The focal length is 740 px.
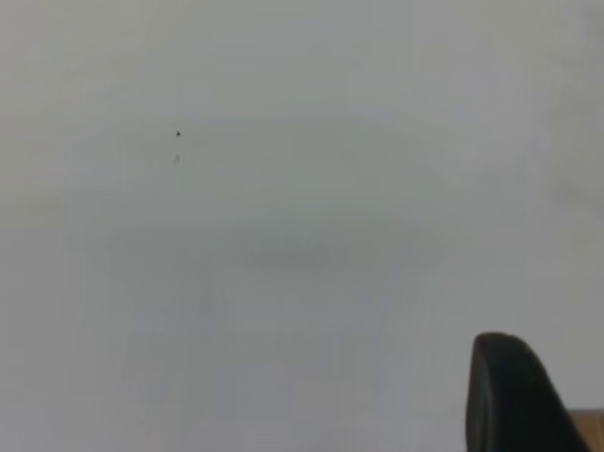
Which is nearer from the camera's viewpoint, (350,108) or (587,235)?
(587,235)

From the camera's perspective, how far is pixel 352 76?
57.6 centimetres

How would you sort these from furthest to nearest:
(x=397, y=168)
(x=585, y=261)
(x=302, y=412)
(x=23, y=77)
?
(x=23, y=77) > (x=397, y=168) > (x=585, y=261) > (x=302, y=412)

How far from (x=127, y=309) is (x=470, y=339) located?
0.23 metres

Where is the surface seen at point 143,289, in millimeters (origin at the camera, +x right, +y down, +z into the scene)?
(-107, 43, 503)

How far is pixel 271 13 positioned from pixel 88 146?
7.22 inches

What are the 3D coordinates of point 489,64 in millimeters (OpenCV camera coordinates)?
(146, -126, 578)

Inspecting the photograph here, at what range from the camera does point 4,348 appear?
488 mm

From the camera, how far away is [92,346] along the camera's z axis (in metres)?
0.49

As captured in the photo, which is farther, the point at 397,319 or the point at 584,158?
the point at 584,158

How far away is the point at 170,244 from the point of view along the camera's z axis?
517 millimetres

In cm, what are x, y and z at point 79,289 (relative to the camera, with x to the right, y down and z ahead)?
(-15.1, 4.3, 50.4)

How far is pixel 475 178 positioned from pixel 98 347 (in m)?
0.28

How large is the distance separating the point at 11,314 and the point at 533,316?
13.56 inches

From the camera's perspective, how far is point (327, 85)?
57.3 cm

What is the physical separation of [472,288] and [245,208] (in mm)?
167

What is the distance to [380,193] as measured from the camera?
53.1 centimetres

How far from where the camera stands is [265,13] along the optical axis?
60.4 cm

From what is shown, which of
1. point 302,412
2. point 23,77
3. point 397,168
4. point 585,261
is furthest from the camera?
point 23,77

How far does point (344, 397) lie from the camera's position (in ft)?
1.54

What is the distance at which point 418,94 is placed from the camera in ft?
1.86

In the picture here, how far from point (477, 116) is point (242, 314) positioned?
9.11 inches
